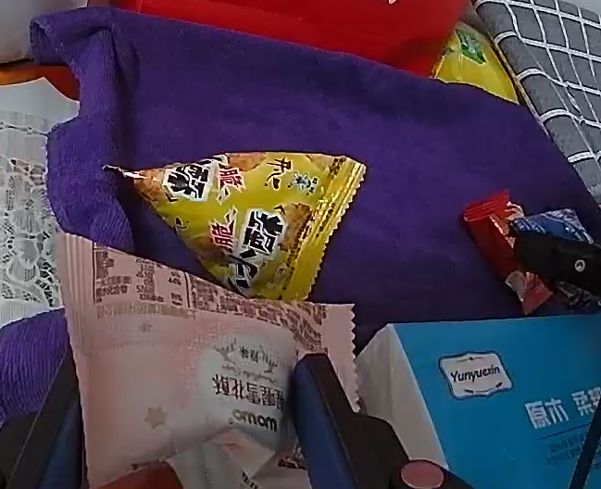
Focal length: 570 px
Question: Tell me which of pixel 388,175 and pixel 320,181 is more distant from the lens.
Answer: pixel 388,175

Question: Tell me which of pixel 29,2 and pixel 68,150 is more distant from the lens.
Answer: pixel 29,2

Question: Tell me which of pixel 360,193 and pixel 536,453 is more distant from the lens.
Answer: pixel 360,193

